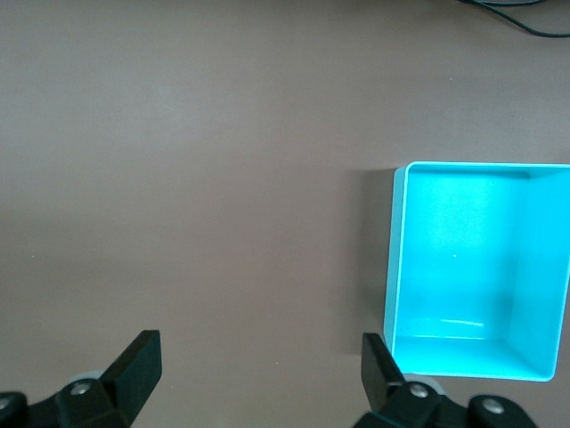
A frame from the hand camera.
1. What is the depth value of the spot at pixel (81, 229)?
about 24.6 inches
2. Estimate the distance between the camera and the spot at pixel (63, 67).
about 23.0 inches
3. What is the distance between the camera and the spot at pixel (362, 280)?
about 23.9 inches
